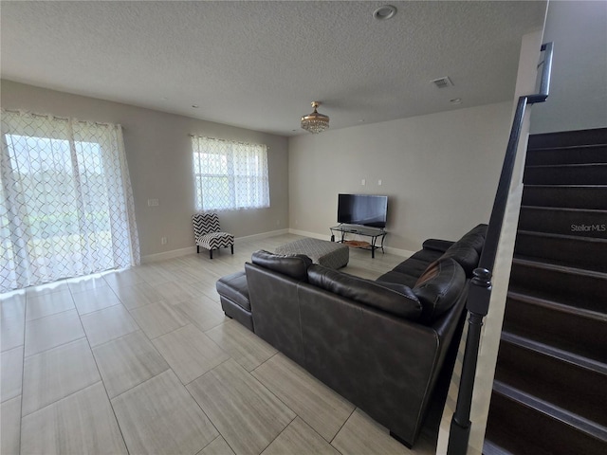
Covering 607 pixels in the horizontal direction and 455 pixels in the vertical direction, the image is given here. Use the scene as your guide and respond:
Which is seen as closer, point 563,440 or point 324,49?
point 563,440

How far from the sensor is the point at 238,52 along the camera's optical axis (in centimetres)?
216

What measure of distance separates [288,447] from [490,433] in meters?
1.02

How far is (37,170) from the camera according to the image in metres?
2.96

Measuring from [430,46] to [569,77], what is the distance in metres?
2.37

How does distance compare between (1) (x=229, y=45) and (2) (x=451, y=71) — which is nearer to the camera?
(1) (x=229, y=45)

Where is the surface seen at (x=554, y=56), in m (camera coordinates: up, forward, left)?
(2.14, 2.87, -3.14)

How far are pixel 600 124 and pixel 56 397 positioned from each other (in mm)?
6055

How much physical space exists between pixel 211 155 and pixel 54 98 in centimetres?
223

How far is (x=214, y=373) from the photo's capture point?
68.3 inches

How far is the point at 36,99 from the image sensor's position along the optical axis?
117 inches

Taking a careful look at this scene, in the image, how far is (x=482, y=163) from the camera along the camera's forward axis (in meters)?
3.66

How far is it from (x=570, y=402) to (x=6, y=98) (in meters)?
5.70

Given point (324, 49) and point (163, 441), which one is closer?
point (163, 441)

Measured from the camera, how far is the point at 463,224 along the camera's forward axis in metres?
3.95

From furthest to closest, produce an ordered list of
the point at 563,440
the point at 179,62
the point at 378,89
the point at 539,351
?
the point at 378,89 > the point at 179,62 > the point at 539,351 > the point at 563,440

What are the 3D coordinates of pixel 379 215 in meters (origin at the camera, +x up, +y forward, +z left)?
(0.24, 4.68, -1.55)

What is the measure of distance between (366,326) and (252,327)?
1.27 m

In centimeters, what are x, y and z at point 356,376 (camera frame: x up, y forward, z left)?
(-89, 137, -31)

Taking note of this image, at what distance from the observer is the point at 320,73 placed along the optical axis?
2.56m

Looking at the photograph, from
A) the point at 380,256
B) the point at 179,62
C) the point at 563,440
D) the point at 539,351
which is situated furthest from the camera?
the point at 380,256

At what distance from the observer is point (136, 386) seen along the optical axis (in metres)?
1.62

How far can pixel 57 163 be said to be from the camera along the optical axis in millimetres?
3105
